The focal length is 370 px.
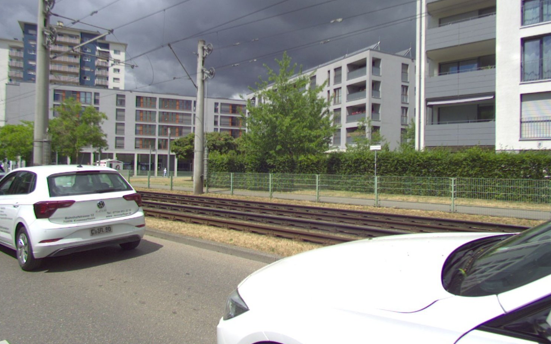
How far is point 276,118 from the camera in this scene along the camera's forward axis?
20.0 m

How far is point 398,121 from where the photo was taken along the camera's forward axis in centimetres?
4845

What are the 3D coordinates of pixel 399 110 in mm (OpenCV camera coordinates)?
(16037, -7846, 48449)

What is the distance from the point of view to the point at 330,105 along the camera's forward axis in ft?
68.1

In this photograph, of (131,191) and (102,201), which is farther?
(131,191)

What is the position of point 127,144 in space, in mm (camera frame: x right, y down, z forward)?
(-29953, -5330, 74100)

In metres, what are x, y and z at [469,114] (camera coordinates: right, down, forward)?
(11.48, -3.33, 22.33)

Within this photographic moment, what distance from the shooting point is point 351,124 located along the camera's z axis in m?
48.5

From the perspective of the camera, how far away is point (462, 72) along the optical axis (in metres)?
20.4

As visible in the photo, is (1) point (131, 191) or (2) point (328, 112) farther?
(2) point (328, 112)

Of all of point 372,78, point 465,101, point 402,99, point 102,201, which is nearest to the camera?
point 102,201

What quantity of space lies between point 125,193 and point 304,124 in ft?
46.7

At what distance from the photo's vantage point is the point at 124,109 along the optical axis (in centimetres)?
7376

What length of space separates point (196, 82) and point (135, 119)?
60.9m

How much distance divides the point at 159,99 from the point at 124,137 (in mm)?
10342

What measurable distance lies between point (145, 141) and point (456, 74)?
66.3 meters

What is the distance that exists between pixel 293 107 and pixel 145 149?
61625 millimetres

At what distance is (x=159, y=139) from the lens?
7663 cm

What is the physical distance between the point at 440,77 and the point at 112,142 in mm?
66678

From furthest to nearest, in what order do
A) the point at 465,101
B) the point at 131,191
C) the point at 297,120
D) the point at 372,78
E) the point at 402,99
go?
the point at 402,99
the point at 372,78
the point at 465,101
the point at 297,120
the point at 131,191

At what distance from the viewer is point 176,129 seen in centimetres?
7810

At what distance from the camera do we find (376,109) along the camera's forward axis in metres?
47.4
